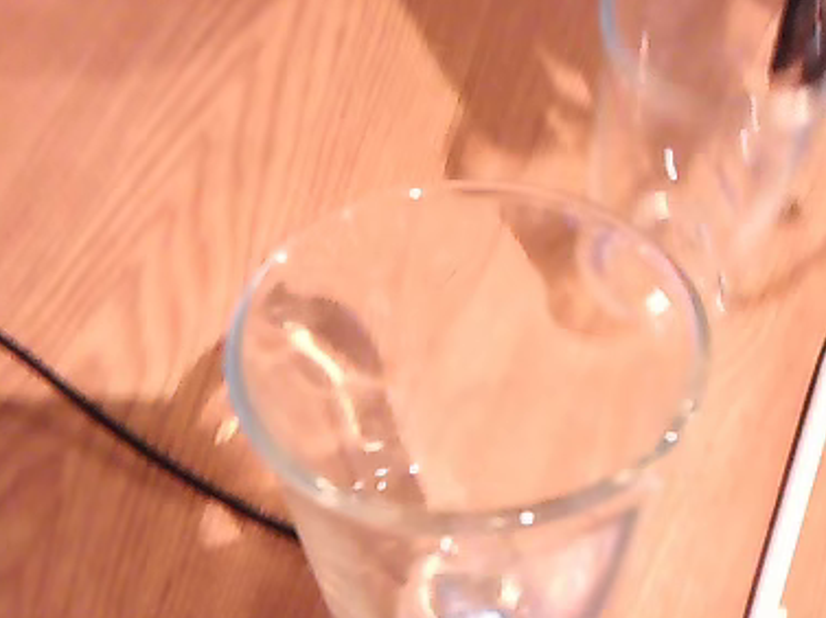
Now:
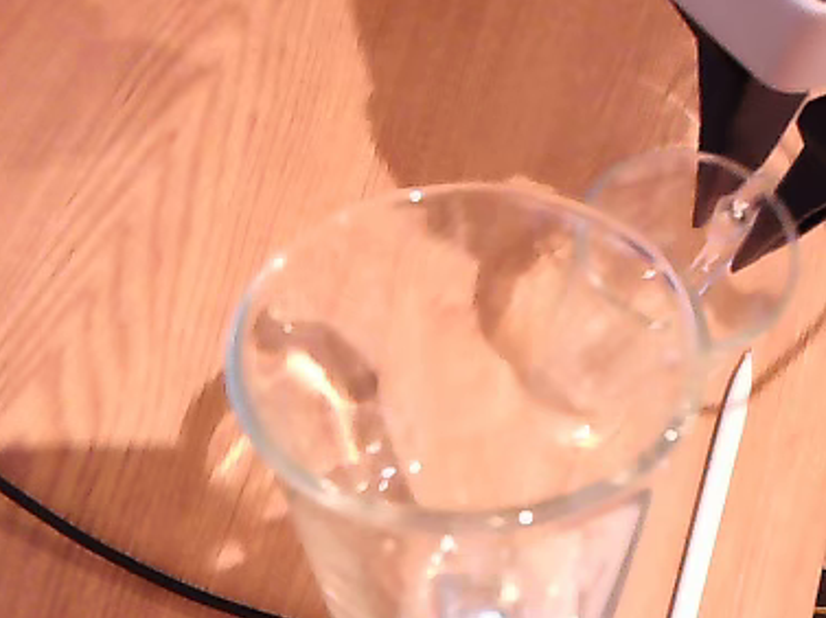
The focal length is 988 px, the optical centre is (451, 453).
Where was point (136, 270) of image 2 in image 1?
[219, 188]
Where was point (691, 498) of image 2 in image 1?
[785, 453]
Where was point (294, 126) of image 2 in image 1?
[385, 44]
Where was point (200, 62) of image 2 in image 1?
out of view
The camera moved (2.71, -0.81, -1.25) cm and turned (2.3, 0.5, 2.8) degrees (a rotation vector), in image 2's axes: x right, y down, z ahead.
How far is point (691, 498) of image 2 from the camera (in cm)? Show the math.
Match in image 1: (785, 453)
Lens distortion: small
With the camera's turn undone = (785, 453) rotated by (-2.3, -0.5, -2.8) degrees = (776, 477)
Shift in x = 776 - 691 = 85 px
Pixels from centre = 776 - 451 = 325 px
Depth = (focal length * move right - pixels from centre * move ahead) / shift = (988 * 2.71 - 325 * (-1.25)) / 85 = (2677.48 - (-406.25)) / 85 = 3083.73 / 85 = 36.3 cm
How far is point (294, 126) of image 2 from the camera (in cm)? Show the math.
Match in image 1: (385, 44)
Lens distortion: small
With the camera's turn undone = (385, 44) rotated by (-2.3, -0.5, -2.8) degrees = (359, 93)
Shift in x = 359 - 294 = 65 px
Pixels from centre = 359 - 451 = -92 px
Depth = (focal length * move right - pixels from centre * move ahead) / shift = (988 * 2.71 - (-92) * (-1.25)) / 65 = (2677.48 - 115) / 65 = 2562.48 / 65 = 39.4 cm
